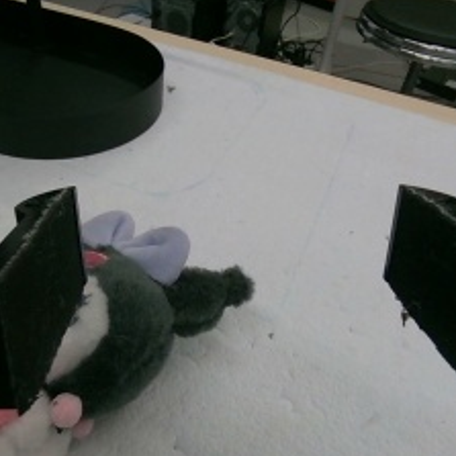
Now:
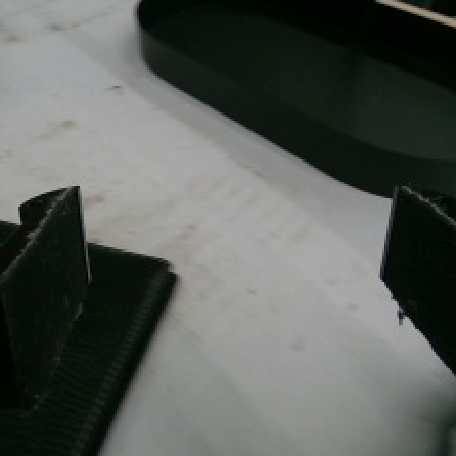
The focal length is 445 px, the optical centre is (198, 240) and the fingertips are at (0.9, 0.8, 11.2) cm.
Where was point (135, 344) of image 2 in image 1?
out of view
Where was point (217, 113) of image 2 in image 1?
out of view
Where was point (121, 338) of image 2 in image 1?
out of view
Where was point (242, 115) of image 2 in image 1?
out of view
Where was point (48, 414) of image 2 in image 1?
out of view
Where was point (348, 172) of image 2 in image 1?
[4, 144]
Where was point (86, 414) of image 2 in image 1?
out of view
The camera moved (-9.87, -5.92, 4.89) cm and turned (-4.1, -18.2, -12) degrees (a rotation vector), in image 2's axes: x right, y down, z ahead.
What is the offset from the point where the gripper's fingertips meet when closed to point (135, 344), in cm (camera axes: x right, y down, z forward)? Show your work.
In image 1: out of view, so can't triangulate
Depth by eye ≈ 17.5 cm
Right of the camera = (x - centre x) * depth / focal length = (135 - 198) * 17.5 / 445 = -2.5 cm
Down from the camera = (y - centre y) * depth / focal length = (344 - 240) * 17.5 / 445 = 4.1 cm
From the fingertips = (right, down, depth) - fingertips = (-2.5, 4.1, 17.5) - (0.9, 0.8, 11.2) = (-3.4, 3.3, 6.3) cm
Between the fingers? no
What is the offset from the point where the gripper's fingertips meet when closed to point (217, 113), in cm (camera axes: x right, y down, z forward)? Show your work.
In image 1: out of view, so can't triangulate
Depth by eye ≈ 29.3 cm
Right of the camera = (x - centre x) * depth / focal length = (217 - 198) * 29.3 / 445 = 1.3 cm
Down from the camera = (y - centre y) * depth / focal length = (113 - 240) * 29.3 / 445 = -8.4 cm
From the fingertips = (right, down, depth) - fingertips = (1.3, -8.4, 29.3) - (0.9, 0.8, 11.2) = (0.4, -9.2, 18.1) cm
Between the fingers? no
